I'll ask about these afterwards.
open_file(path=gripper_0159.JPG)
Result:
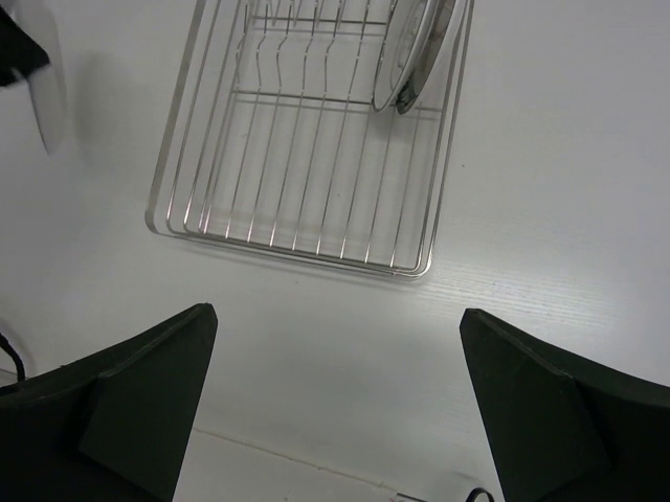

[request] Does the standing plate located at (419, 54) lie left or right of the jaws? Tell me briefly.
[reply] right
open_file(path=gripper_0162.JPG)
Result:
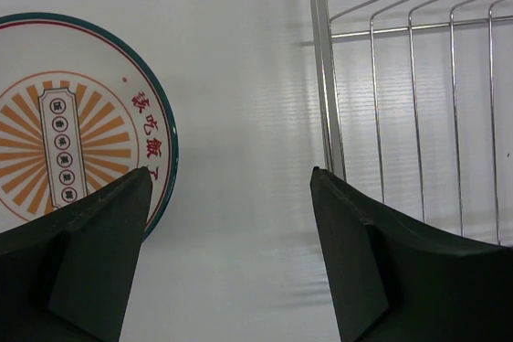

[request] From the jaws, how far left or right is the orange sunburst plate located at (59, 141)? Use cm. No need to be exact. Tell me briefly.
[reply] It comes to 14 centimeters to the left.
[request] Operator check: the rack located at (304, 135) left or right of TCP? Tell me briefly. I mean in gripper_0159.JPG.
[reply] Left for the rack located at (304, 135).
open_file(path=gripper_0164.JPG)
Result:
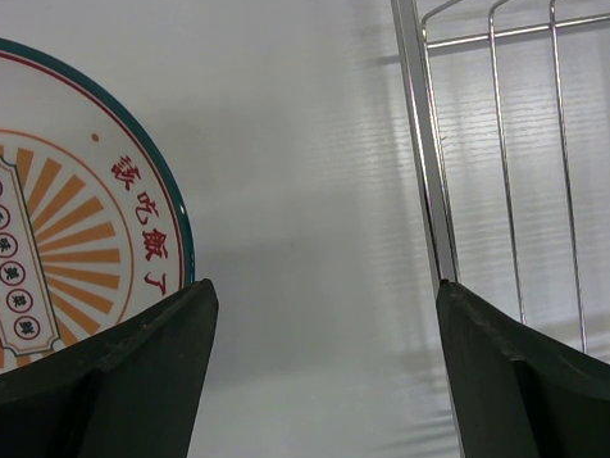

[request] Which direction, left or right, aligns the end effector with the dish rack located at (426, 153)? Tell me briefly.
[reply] That's right.
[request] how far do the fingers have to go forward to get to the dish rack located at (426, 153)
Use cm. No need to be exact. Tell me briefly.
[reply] I'd say 11 centimeters.
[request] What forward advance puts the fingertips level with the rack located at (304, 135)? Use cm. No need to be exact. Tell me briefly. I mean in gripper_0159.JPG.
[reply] 39 centimeters forward.
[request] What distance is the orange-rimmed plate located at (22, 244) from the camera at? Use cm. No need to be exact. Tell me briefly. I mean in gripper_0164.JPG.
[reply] The orange-rimmed plate located at (22, 244) sits about 24 centimeters away.
